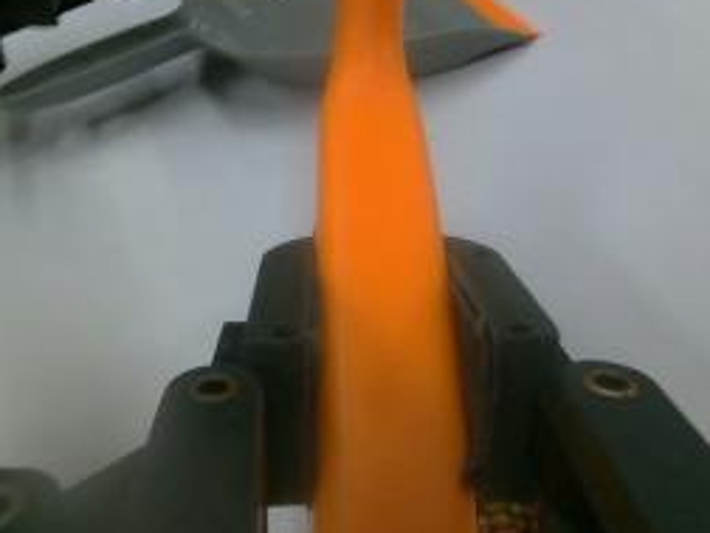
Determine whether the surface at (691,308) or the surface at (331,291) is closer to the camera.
The surface at (331,291)
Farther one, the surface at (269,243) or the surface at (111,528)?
The surface at (269,243)
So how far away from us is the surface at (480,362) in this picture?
Roughly 0.079 m
